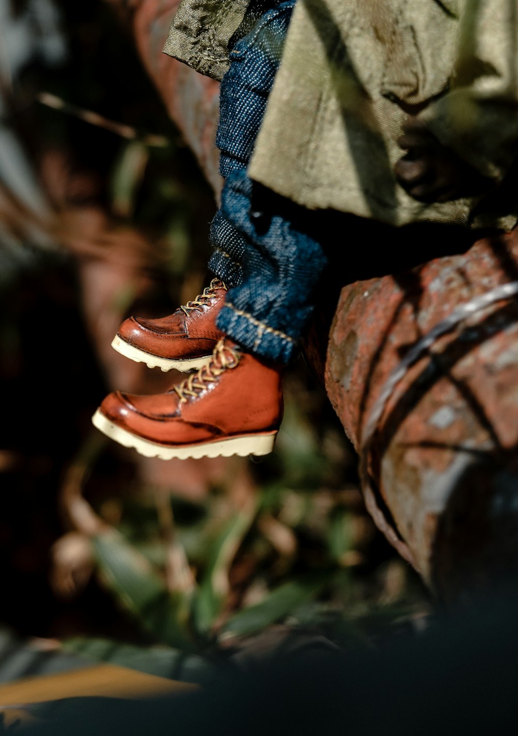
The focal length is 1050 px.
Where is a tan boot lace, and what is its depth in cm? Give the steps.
Position in the image: (208, 371)
Endpoints: (178, 398), (233, 349)
Span in the image = √((233 - 178)² + (398 - 349)²) = 74 px
Real span ≈ 1.2 cm
Depth = focal length · real span / span in the image = 1050 · 1.2 / 74 = 17.0 cm
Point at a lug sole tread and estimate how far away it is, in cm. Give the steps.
Position in the image: (187, 450)
Endpoints: (92, 422), (271, 450)
Span in the image = √((271 - 92)² + (450 - 422)²) = 181 px
Real span ≈ 3.0 cm
Depth = focal length · real span / span in the image = 1050 · 3.0 / 181 = 17.4 cm
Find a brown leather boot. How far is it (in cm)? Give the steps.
Position in the image: (202, 412)
Endpoints: (101, 430), (282, 393)
Span in the image = √((282 - 101)² + (430 - 393)²) = 185 px
Real span ≈ 3.0 cm
Depth = focal length · real span / span in the image = 1050 · 3.0 / 185 = 17.0 cm
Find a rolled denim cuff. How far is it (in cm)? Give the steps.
Position in the image: (255, 334)
Endpoints: (218, 314), (291, 356)
Span in the image = √((291 - 218)² + (356 - 314)²) = 84 px
Real span ≈ 1.3 cm
Depth = focal length · real span / span in the image = 1050 · 1.3 / 84 = 16.2 cm
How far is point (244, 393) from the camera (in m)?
0.17
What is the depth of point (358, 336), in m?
0.16
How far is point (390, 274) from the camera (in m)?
0.16
